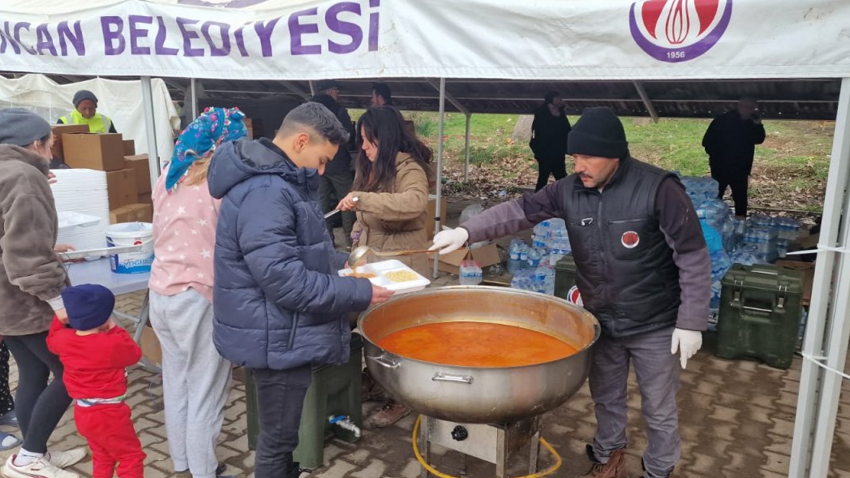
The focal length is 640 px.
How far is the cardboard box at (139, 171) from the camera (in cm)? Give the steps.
Opposite edges: (135, 154), (141, 194)
Physical span ≈ 36.8 cm
Apparent span = √((141 - 135)² + (194 - 154)²) = 40 px
Distance = focal length · physical span / apparent span = 640 · 36.8 / 40 = 588.8 cm
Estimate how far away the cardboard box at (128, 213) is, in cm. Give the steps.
Opposite edges: (109, 214), (152, 212)
Physical span ≈ 37.6 cm
Apparent span = √((152 - 109)² + (214 - 212)²) = 43 px
Distance = focal length · physical span / apparent span = 640 · 37.6 / 43 = 559.6 cm
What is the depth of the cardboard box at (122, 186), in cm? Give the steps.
Opposite edges: (121, 169), (121, 207)
Physical span ≈ 33.2 cm
Apparent span = 207 - 169 = 38 px
Distance = focal length · physical span / apparent span = 640 · 33.2 / 38 = 559.2 cm
